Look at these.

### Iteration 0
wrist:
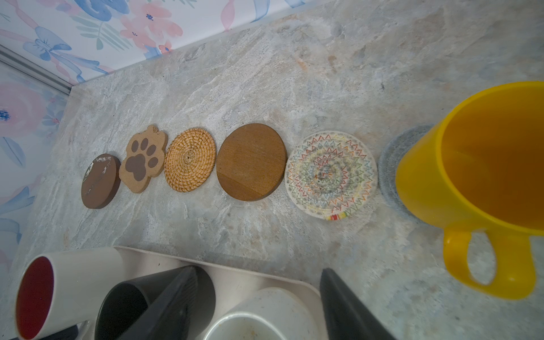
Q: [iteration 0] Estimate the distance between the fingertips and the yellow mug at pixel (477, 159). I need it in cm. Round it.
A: 23 centimetres

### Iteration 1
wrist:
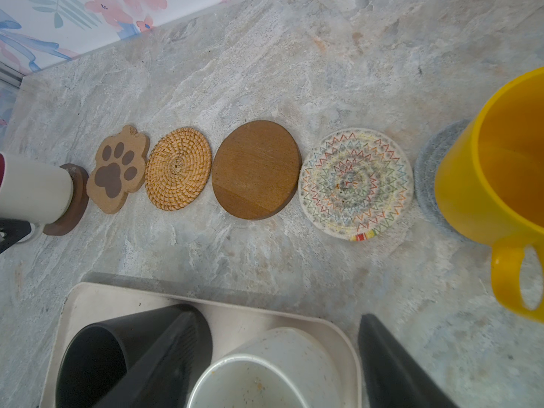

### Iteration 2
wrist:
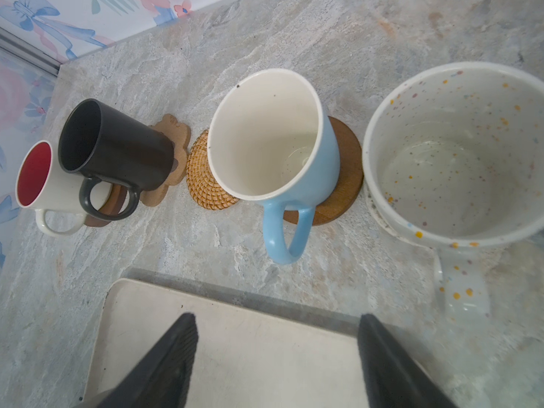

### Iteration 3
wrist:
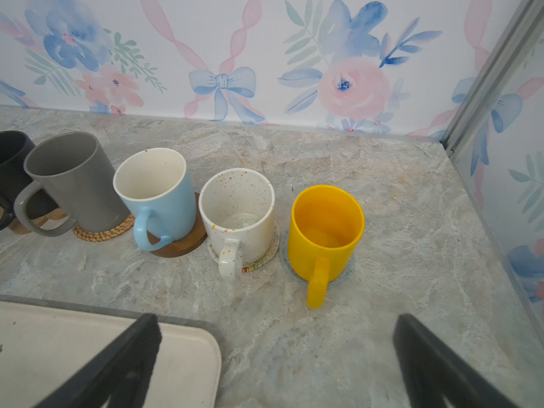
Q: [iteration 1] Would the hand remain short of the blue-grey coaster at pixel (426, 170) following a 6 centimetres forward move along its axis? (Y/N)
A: Y
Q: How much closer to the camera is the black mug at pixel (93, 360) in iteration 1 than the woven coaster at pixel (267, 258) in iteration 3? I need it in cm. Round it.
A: 14 centimetres
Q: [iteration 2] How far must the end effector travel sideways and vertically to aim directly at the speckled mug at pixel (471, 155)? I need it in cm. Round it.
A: right 15 centimetres; up 2 centimetres
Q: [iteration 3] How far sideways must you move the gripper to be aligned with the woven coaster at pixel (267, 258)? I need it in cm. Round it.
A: left 1 centimetre
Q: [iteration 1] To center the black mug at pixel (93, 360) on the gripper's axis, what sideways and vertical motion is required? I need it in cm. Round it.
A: left 15 centimetres; down 13 centimetres
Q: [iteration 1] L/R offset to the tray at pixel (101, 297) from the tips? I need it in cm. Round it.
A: left 23 centimetres
